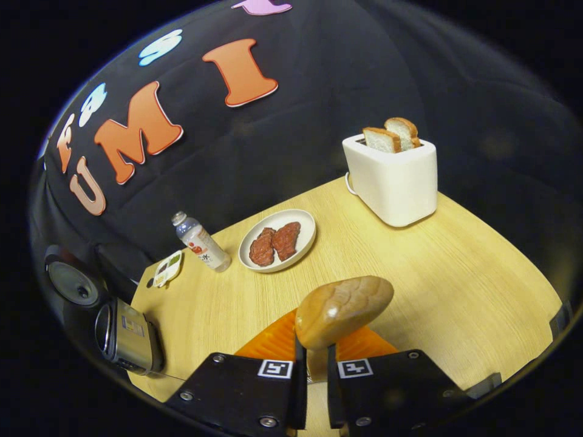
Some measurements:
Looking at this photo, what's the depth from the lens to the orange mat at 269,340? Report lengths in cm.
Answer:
9.0 centimetres
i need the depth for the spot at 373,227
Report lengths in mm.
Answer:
369 millimetres
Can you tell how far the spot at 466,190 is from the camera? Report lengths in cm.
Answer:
48.0 centimetres
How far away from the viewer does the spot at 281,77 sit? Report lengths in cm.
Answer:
42.9 centimetres
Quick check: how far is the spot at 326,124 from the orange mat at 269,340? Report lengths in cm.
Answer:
61.5 centimetres
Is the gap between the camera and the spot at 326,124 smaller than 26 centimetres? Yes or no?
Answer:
No
